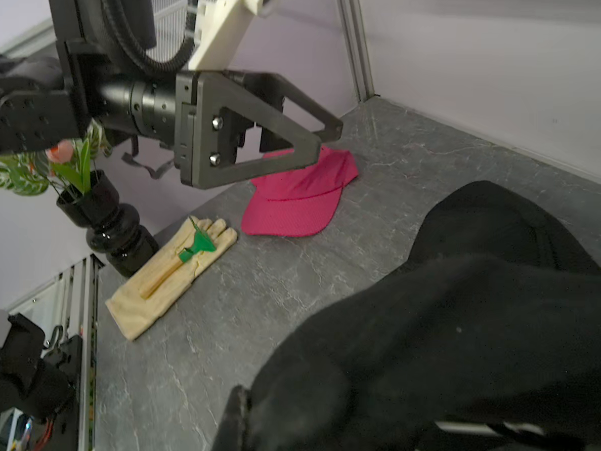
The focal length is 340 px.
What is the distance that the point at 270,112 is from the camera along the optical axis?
0.188 metres

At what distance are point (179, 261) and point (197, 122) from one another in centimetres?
45.5

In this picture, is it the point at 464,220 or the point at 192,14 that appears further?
the point at 464,220

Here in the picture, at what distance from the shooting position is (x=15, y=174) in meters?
0.454

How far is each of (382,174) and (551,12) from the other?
10.78 inches

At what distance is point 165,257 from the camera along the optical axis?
0.616m

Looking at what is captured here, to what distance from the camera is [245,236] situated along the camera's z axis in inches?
23.92

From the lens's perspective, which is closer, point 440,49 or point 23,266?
point 440,49

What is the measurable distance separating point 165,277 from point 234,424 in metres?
0.551

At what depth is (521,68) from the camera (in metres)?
0.508

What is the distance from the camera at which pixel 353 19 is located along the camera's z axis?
0.727 meters

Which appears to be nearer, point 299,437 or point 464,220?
point 299,437

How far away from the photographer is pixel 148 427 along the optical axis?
414 mm

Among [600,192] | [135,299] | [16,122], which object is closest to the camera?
[16,122]

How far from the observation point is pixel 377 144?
26.57 inches

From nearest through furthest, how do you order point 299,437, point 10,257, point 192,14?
point 299,437, point 192,14, point 10,257

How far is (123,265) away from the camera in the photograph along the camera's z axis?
0.612 meters

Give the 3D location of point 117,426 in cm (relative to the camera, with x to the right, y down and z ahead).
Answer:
(-24.4, 24.9, 42.5)

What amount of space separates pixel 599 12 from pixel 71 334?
84.6 centimetres

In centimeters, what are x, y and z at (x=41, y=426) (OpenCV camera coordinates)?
(-36.5, 26.4, 43.4)

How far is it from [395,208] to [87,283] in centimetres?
60.7

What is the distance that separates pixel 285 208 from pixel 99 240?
343mm

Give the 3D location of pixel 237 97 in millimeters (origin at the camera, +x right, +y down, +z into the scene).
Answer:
(-35, -65, 180)
